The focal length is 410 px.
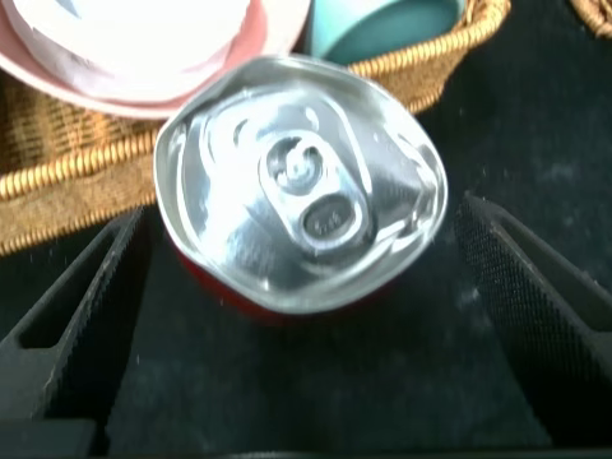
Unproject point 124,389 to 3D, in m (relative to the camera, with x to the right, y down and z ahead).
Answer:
(-0.091, 0.080, 0.197)

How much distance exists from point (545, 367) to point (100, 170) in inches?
6.34

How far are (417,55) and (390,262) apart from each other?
5.49 inches

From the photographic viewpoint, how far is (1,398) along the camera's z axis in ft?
0.20

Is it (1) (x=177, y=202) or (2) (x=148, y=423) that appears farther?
(2) (x=148, y=423)

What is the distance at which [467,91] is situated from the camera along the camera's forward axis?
258 mm

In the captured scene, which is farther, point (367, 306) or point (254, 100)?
point (367, 306)

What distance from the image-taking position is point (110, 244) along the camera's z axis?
97mm

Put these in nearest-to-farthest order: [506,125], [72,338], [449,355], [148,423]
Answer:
[72,338], [148,423], [449,355], [506,125]

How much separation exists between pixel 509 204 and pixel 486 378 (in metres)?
0.10

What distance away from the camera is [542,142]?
10.08 inches

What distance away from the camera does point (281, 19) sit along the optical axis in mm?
183

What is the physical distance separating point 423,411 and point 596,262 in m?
0.13

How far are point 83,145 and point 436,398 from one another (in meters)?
0.23

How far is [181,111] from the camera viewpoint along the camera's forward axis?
8.0 cm

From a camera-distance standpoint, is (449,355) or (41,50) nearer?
(41,50)

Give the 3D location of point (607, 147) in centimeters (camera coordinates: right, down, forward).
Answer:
(17.9, -4.9, 26.0)

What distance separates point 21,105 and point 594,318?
26.9 centimetres

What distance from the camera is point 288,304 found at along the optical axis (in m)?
0.08

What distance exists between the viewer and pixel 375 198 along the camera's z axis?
81mm

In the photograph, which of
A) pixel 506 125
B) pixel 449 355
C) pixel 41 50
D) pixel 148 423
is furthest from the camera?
pixel 506 125

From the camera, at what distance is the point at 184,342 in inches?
8.11

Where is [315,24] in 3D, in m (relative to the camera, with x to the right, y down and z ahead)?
(0.004, -0.092, 0.186)
